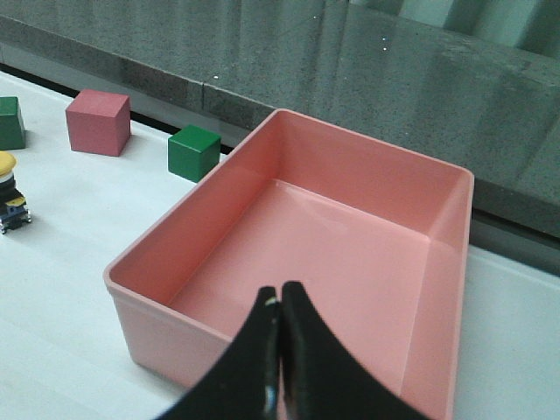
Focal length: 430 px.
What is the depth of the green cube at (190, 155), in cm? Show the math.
Actual size ≈ 6.6 cm
Opposite edges: (183, 176), (201, 129)
Size in the image = √((201 - 183)² + (176 - 129)²) = 50 px
Distance from the camera = focal length × actual size / size in the image = 430 × 6.6 / 50 = 56.8 cm
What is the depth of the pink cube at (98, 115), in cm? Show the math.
Actual size ≈ 8.3 cm
Opposite edges: (98, 91), (98, 153)
Size in the image = 153 - 91 = 62 px
Distance from the camera = focal length × actual size / size in the image = 430 × 8.3 / 62 = 57.6 cm
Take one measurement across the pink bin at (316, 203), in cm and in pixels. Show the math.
Actual size ≈ 25.7 cm
Opposite edges: (143, 236), (464, 277)
Size in the image = √((464 - 143)² + (277 - 236)²) = 324 px
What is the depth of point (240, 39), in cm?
72.1
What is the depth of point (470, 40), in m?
0.962
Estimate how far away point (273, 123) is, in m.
0.516
